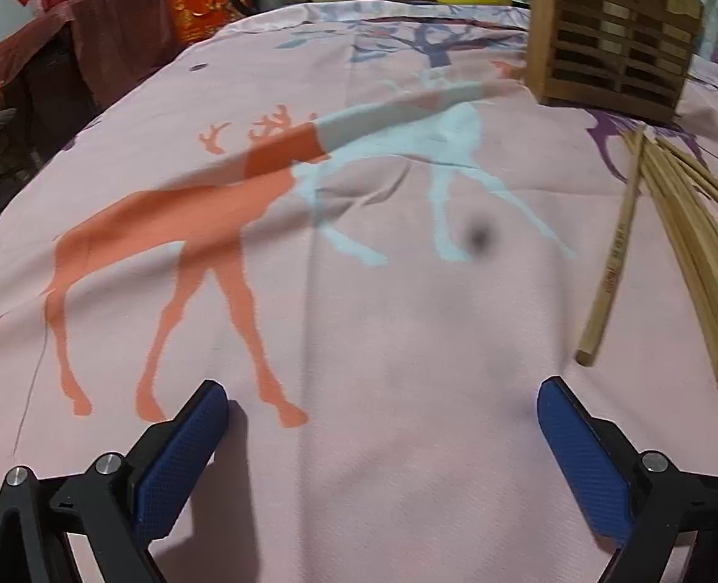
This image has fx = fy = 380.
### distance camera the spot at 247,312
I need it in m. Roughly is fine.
0.14

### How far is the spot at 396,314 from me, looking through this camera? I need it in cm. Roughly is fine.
13

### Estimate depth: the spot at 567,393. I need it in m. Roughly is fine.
0.09

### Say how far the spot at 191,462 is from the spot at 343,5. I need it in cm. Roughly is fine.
61

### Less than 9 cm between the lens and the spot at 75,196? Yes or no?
no

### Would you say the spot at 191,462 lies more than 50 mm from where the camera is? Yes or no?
yes

